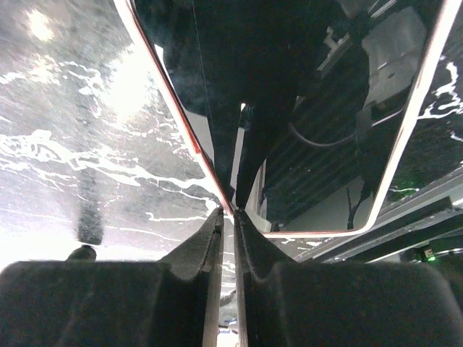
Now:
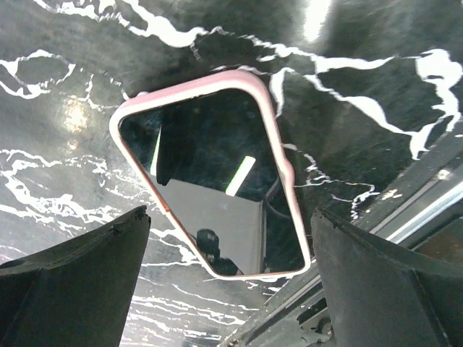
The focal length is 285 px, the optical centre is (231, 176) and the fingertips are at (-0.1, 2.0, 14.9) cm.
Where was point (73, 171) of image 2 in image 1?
[47, 91]
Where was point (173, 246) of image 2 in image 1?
[197, 198]
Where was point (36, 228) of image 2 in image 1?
[4, 176]
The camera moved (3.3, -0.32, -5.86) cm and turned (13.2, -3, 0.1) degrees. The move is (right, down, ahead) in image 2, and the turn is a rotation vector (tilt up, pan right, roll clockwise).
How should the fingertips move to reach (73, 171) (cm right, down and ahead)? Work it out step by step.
In image 1: (47, 91)
Lens distortion: small
With the camera's turn undone = (47, 91) rotated by (-13.2, 3, -0.1) degrees = (74, 161)
Disparity in y = 161 - 171 = -10 px
Pixels from centre = 161 - 176 = -15 px
Depth = (focal length × move down - pixels from centre × move ahead) / disparity = (285 × (-0.32) - (-15) × (-5.86)) / (-10) = (-91.2 - 87.9) / (-10) = -179.1 / (-10) = 17.9 cm
Right of the camera ≈ -10.1 cm
Down from the camera ≈ -0.3 cm
Offset = (right, down, depth) - fingertips = (-10.1, -0.3, 17.9) - (-0.1, 2.0, 14.9) = (-10.0, -2.3, 3.0) cm
Is that point where the fingertips would close? no
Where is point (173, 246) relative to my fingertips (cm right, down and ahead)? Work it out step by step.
In image 1: (197, 198)
Lens distortion: small
With the camera's turn undone = (197, 198) rotated by (-13.2, 3, -0.1) degrees = (211, 266)
Disparity in x = 211 - 173 = 38 px
Pixels from centre = 211 - 231 = -20 px
Depth = (focal length × move right - pixels from centre × move ahead) / disparity = (285 × 3.3 - (-20) × (-5.86)) / 38 = (940.5 - 117.2) / 38 = 823.3 / 38 = 21.7 cm
Right of the camera = (x - centre x) × depth / focal length = (173 - 231) × 21.7 / 285 = -4.4 cm
Down from the camera = (y - centre y) × depth / focal length = (246 - 176) × 21.7 / 285 = 5.3 cm
Offset = (right, down, depth) - fingertips = (-4.4, 5.3, 21.7) - (-0.1, 2.0, 14.9) = (-4.3, 3.3, 6.8) cm
Is that point where the fingertips would close? no
